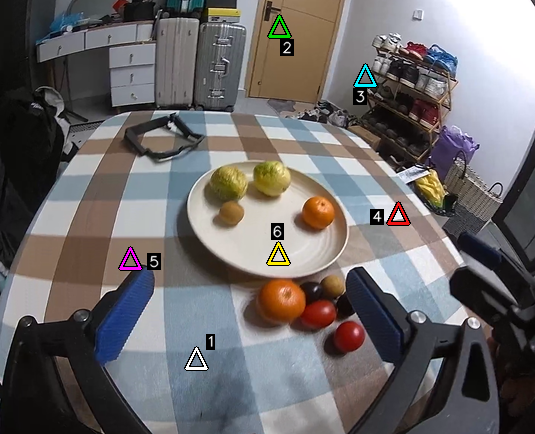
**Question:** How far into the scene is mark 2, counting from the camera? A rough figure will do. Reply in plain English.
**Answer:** The camera is separated from mark 2 by 168 centimetres.

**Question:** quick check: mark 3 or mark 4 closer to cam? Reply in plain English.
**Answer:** Weighing mark 3 against mark 4 for camera distance, the nearer is mark 4.

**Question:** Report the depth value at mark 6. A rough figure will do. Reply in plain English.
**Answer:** From the look of it, mark 6 is 26 centimetres from the camera.

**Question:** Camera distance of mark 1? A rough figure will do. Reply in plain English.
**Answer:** From the lens, mark 1 is about 16 centimetres away.

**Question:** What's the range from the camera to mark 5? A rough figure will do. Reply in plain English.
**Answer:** Mark 5 appears at a camera distance of 21 centimetres.

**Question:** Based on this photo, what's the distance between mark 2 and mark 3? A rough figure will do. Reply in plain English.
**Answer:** The vector from mark 2 to mark 3 has a length of 98 centimetres.

